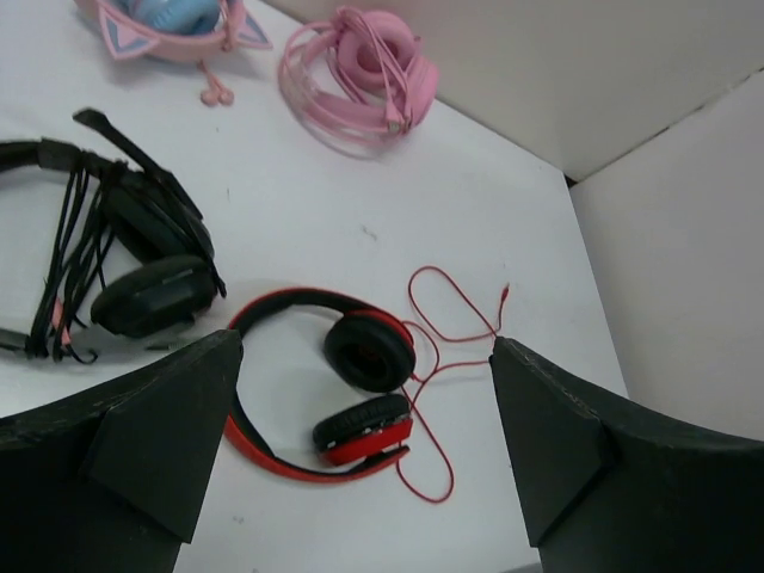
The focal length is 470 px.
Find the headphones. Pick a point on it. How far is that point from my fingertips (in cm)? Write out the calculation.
Where the fingertips would meet: pixel (362, 343), depth ≈ 14.9 cm
Headphones: pixel (375, 59), depth ≈ 59.3 cm
Forward = object depth − fingertip depth = 59.3 − 14.9 = 44.4 cm
Right of the fingertips ≈ -0.2 cm
Down from the fingertips ≈ -31.1 cm
Total distance = √(forward² + right² + down²) = √(44.4² + (-0.2)² + (-31.1)²) = 54.2 cm
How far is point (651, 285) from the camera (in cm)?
87.6
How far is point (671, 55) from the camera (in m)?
0.74
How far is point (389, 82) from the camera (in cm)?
58.7
